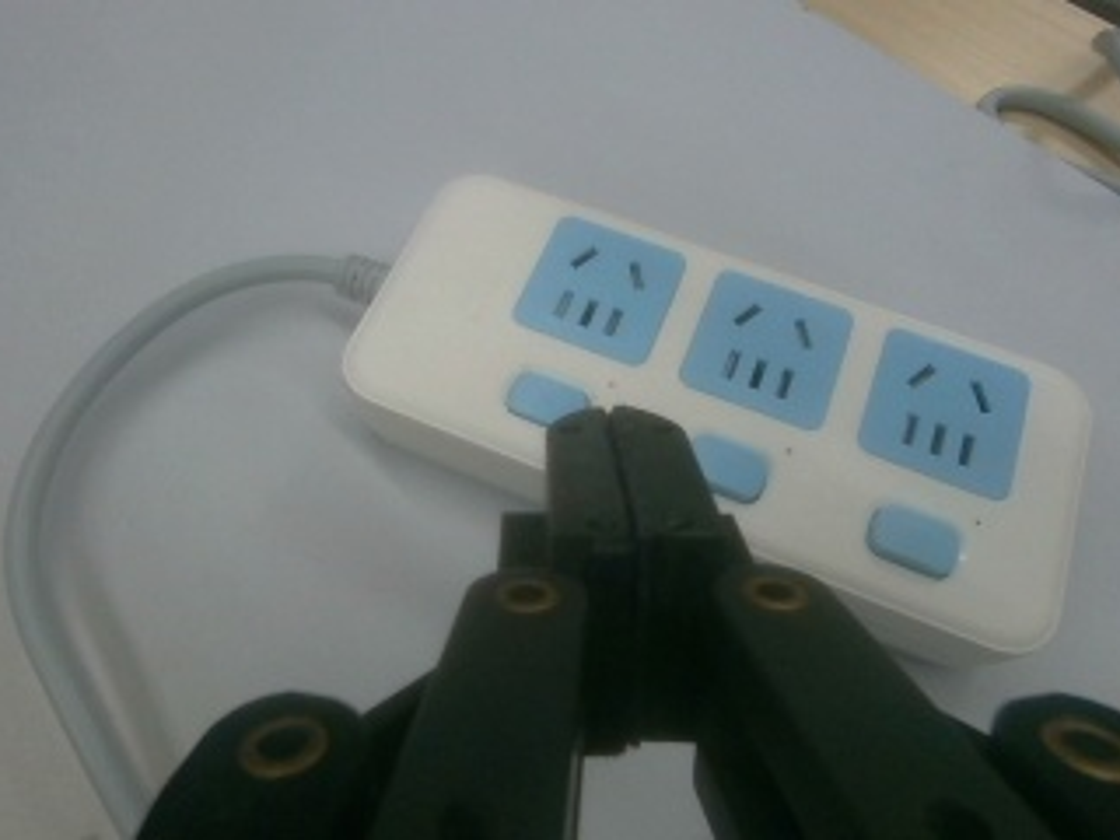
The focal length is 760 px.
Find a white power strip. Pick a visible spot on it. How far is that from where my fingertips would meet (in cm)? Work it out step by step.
Where the fingertips would meet: pixel (601, 464), depth ≈ 11.2 cm
White power strip: pixel (890, 442), depth ≈ 17.0 cm
Ahead = object depth - fingertip depth = 17.0 - 11.2 = 5.8 cm
Right of the fingertips ≈ 6.9 cm
Down from the fingertips ≈ -0.1 cm
Distance = √(ahead² + right² + down²) = √(5.8² + 6.9² + (-0.1)²) = 9.0 cm
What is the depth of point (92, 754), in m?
0.171
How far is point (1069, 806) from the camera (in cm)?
5.1
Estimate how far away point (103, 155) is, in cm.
24.1
